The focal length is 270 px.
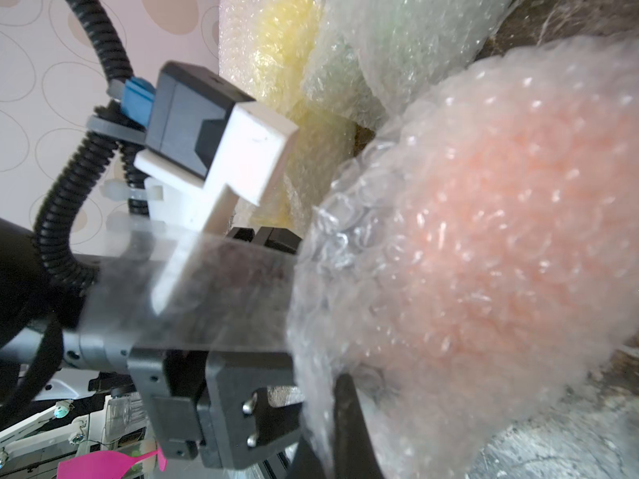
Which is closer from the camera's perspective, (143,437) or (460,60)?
(460,60)

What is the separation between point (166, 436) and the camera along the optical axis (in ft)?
0.374

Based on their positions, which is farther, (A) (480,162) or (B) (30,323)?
(B) (30,323)

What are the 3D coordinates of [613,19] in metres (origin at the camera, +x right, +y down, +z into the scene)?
(0.145, -0.101, 0.124)

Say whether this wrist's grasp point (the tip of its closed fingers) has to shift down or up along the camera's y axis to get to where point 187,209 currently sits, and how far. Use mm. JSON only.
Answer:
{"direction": "up", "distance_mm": 62}

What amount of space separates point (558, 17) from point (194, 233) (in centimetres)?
21.6

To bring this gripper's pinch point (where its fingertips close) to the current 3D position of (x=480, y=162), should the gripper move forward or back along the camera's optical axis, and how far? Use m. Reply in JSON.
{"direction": "back", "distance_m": 0.032}

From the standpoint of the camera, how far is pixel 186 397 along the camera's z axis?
0.104 metres

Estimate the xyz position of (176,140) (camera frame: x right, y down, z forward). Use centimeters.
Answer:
(-5.1, -3.3, 9.9)

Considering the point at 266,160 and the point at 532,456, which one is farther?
the point at 532,456

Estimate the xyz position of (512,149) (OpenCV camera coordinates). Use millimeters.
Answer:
(46, -20, 61)

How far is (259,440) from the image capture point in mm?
118

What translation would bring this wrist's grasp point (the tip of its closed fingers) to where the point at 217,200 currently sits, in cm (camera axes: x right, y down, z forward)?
(-4.4, -6.4, 0.9)

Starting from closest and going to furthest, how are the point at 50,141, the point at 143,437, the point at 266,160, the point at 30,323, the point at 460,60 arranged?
1. the point at 266,160
2. the point at 30,323
3. the point at 460,60
4. the point at 50,141
5. the point at 143,437

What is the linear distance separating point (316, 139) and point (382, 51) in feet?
0.273

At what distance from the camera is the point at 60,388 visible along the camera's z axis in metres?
0.331

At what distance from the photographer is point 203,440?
4.60 inches

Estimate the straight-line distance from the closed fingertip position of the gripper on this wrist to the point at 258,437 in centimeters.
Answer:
4.7

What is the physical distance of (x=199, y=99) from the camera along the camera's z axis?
93 millimetres

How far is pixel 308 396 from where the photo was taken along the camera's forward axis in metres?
0.080

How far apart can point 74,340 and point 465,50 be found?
252 mm

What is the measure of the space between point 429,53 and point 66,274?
0.207 m

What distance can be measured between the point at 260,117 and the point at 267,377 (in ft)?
0.288

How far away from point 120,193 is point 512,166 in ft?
0.458

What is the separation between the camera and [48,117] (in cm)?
51.8

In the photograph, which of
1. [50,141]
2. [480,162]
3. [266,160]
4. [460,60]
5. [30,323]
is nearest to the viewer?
[480,162]

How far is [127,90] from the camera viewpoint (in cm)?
10.2
